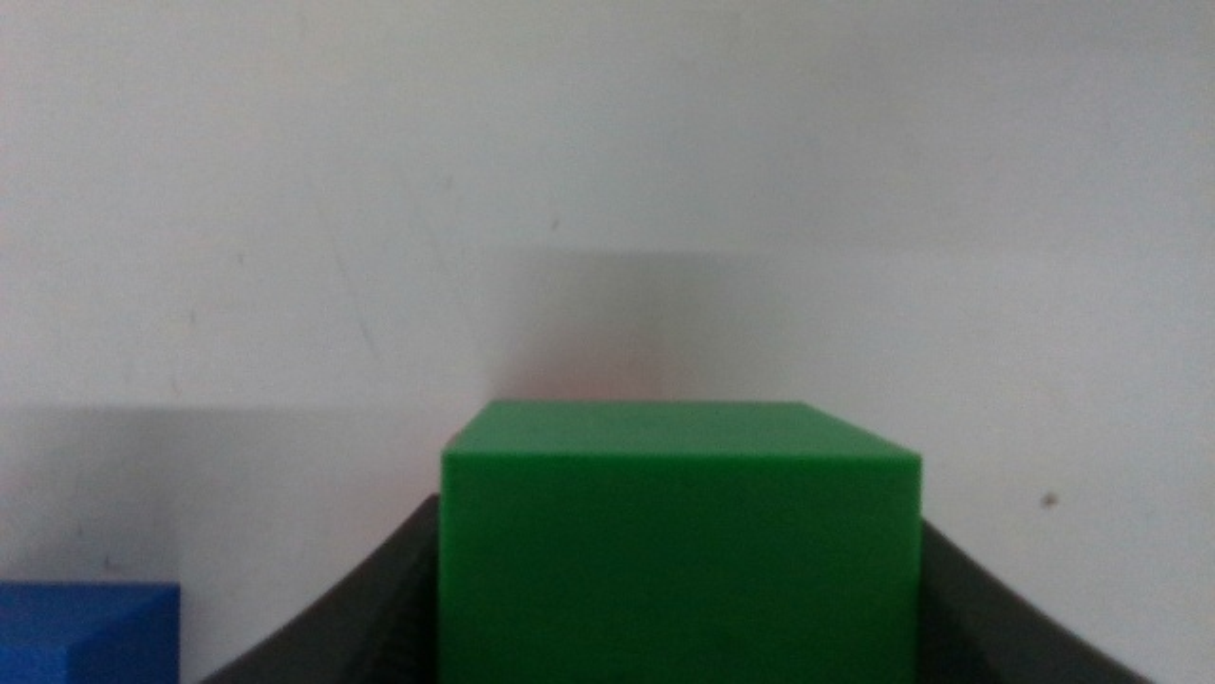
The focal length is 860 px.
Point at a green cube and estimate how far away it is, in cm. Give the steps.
Location: (680, 534)
Edge pixels: (441, 542), (917, 542)
Span in the image = 917 - 441 = 476 px
Physical span ≈ 5.5 cm
Distance from the camera = focal length × physical span / span in the image = 860 × 5.5 / 476 = 9.9 cm
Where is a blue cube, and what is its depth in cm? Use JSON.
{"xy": [86, 633], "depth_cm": 18.7}
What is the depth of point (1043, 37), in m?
0.227
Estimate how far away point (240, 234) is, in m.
0.218
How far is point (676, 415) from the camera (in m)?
0.193
